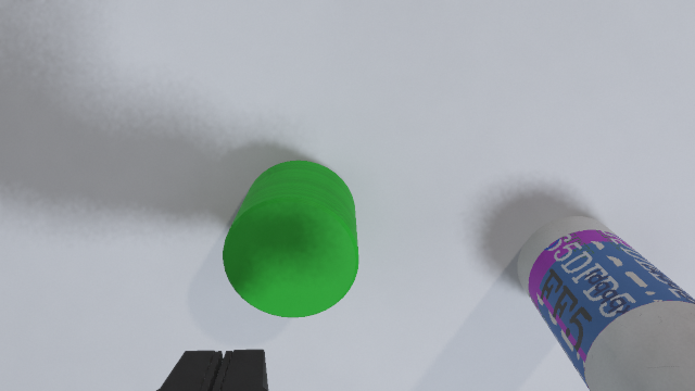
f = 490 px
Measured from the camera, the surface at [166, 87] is 7.9 in away.
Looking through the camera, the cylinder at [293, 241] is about 6.9 in away.
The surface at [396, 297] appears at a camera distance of 9.4 in.
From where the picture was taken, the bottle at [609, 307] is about 6.6 in away.
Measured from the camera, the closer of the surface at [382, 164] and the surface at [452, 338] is the surface at [382, 164].
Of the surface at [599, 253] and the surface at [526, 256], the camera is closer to the surface at [599, 253].
